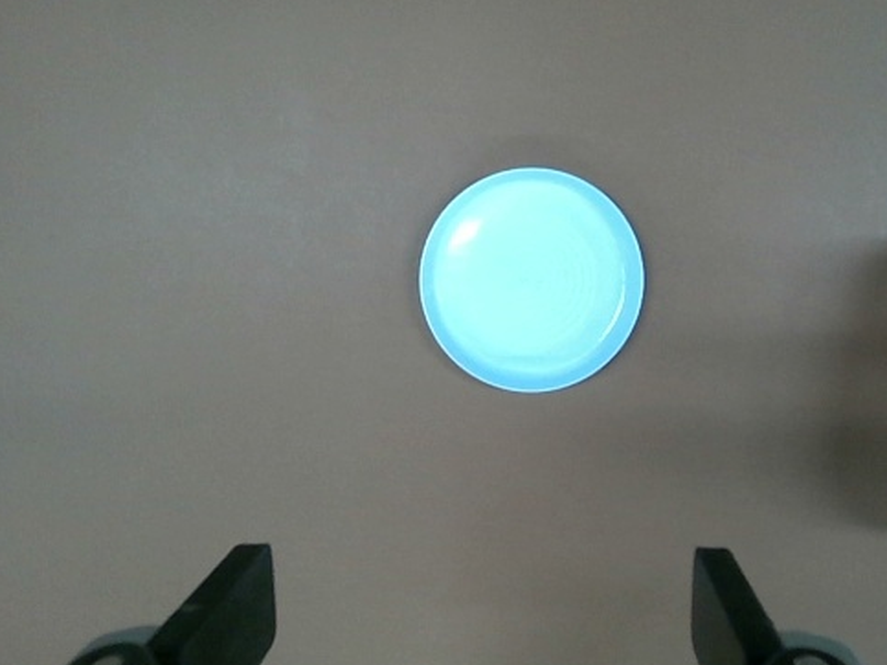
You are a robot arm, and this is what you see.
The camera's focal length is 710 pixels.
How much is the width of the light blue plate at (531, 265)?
Just about 18.5 cm.
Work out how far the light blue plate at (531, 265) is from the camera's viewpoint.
Its depth is about 60.2 cm.
